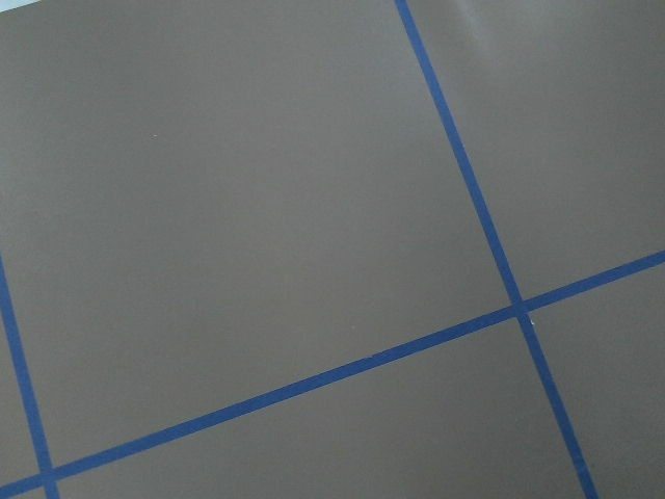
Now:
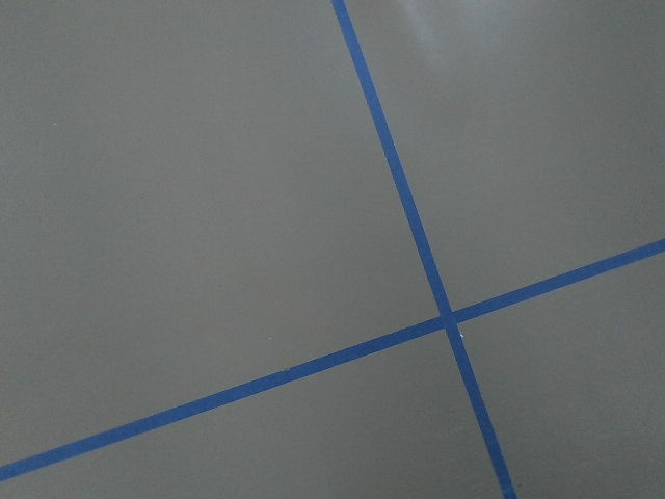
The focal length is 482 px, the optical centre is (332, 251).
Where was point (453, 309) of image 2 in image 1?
[524, 298]
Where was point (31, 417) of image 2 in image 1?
[137, 402]
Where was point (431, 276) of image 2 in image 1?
[502, 267]
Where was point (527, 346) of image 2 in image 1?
[595, 332]
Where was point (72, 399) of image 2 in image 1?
[174, 385]
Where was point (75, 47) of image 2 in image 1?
[168, 63]
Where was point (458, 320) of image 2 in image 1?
[529, 309]
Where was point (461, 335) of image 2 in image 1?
[532, 322]
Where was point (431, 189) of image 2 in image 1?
[499, 186]
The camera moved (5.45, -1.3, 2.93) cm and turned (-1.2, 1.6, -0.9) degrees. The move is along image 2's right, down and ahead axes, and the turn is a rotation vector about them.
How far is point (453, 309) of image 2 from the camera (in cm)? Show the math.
Same point in image 1: (524, 298)
Lens distortion: small
With the camera's turn undone = (524, 298) rotated by (1.2, -1.6, 0.9) degrees = (508, 290)
Parallax in x = 508 - 453 = 55 px
Pixels from centre = 508 - 332 = 176 px
Depth = (focal length * move right - pixels from centre * move ahead) / parallax = (482 * 5.45 - 176 * 2.93) / 55 = (2626.9 - 515.68) / 55 = 2111.22 / 55 = 38.4 cm
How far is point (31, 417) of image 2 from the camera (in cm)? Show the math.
Same point in image 1: (137, 402)
Lens distortion: small
With the camera's turn undone = (137, 402) rotated by (1.2, -1.6, 0.9) degrees = (120, 390)
Parallax in x = 120 - 31 = 89 px
Pixels from centre = 120 - 332 = -212 px
Depth = (focal length * move right - pixels from centre * move ahead) / parallax = (482 * 5.45 - (-212) * 2.93) / 89 = (2626.9 - (-621.16)) / 89 = 3248.06 / 89 = 36.5 cm
